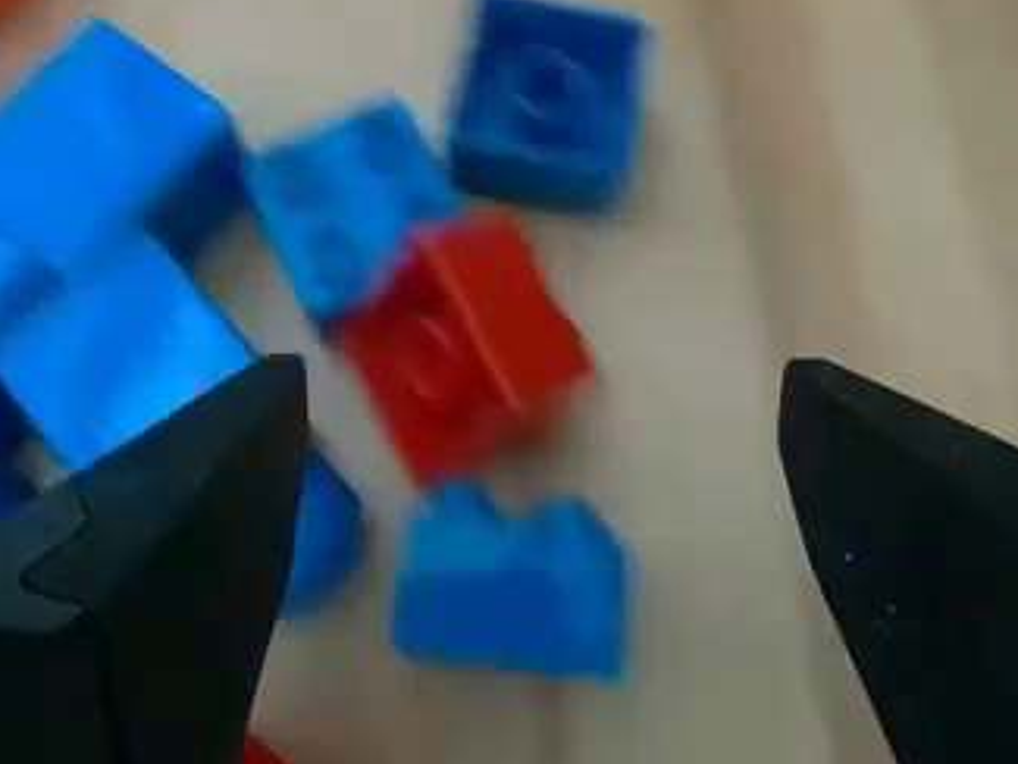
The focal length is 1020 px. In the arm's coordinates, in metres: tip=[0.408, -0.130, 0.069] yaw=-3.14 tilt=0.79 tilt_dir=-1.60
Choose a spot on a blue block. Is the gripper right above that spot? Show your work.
Blue block: at (546, 117)
Where the gripper would land: (516, 492)
Error right in the picture ≈ 0.007 m
Error up in the picture ≈ 0.065 m
Picture right, in the arm's axes = (cos(yaw), sin(yaw)) = (cos(-3.14), sin(-3.14)) = (-1.000, -0.002)
Picture up, in the arm's axes = (-sin(yaw), cos(yaw)) = (0.002, -1.000)
Move = error right × picture right + error up × picture up = 0.007 × (-1.000, -0.002) + 0.065 × (0.002, -1.000) = (-0.007, -0.065) m
Goal = tip + move = (0.408, -0.130) + (-0.007, -0.065) = (0.401, -0.195) m
Length of the move = √((-0.007)² + (-0.065)²) = 0.065 m
Lined up (within 0.02 m)? 0.065 ≥ 0.02, so no
